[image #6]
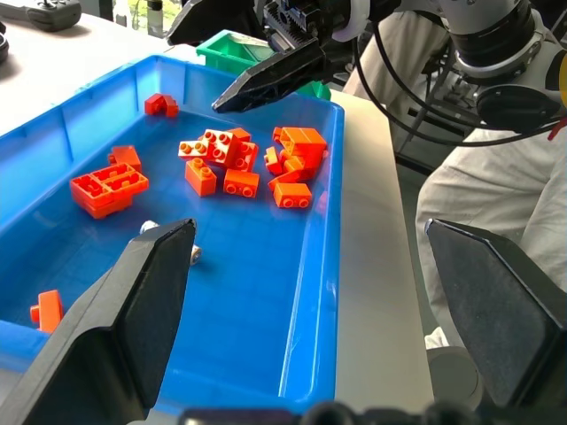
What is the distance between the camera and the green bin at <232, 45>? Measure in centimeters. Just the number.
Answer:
52.3
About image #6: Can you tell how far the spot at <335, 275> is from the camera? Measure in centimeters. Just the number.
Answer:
19.9
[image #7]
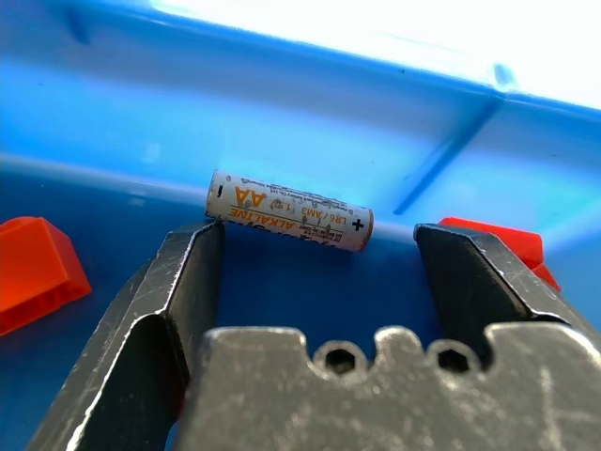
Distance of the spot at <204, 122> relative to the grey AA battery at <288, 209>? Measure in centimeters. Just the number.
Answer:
3.1
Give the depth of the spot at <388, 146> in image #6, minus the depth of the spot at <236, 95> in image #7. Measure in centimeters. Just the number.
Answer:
49.3
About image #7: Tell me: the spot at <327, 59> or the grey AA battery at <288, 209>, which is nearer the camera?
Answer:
spot at <327, 59>
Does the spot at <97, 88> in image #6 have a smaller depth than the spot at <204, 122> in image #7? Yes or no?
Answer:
no
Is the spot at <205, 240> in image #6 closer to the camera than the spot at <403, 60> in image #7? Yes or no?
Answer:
no
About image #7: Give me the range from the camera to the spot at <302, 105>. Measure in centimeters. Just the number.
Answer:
7.9
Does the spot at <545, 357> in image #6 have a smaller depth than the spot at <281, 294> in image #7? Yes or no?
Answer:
yes
